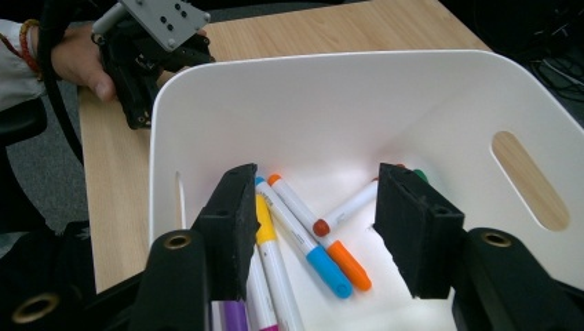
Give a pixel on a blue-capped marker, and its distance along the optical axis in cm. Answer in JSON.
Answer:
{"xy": [303, 239], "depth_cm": 26.2}

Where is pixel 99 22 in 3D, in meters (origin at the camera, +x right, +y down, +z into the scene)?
(-0.154, -0.115, 0.239)

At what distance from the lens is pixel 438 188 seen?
12.22 inches

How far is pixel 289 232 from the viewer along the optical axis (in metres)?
0.270

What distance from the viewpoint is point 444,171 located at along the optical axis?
0.979ft

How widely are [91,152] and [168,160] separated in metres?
0.190

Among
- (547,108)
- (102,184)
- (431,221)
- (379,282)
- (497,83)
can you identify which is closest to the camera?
(431,221)

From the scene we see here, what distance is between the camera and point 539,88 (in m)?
0.206

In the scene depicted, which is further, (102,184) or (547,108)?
(102,184)

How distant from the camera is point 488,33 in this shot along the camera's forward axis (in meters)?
1.385

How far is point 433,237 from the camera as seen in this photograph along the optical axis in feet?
0.231

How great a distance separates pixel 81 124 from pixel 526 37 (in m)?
1.712

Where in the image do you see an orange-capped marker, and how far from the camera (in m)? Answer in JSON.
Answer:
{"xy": [350, 266], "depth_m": 0.249}

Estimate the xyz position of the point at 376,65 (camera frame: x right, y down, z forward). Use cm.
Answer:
(6.1, -7.1, 21.3)

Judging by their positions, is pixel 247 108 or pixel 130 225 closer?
pixel 247 108

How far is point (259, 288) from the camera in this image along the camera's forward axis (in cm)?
24.7

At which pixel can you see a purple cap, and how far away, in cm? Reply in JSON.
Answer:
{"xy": [234, 316], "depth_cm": 22.4}

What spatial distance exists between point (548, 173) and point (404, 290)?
14.5 cm

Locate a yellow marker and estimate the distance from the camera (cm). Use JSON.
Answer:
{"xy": [269, 254], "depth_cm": 25.8}

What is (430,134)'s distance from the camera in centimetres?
28.9

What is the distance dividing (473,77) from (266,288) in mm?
240
